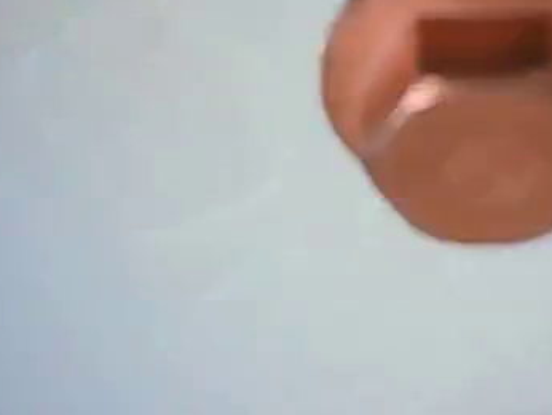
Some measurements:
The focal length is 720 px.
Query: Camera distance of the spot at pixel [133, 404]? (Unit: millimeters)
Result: 237 millimeters
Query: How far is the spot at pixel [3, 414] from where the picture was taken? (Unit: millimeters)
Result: 226 millimeters
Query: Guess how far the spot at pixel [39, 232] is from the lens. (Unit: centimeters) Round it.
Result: 25 centimeters
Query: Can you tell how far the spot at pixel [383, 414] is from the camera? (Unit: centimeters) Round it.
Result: 26 centimeters
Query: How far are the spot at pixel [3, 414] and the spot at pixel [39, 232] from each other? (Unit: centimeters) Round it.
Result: 6 centimeters
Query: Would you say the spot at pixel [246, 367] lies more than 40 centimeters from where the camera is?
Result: No
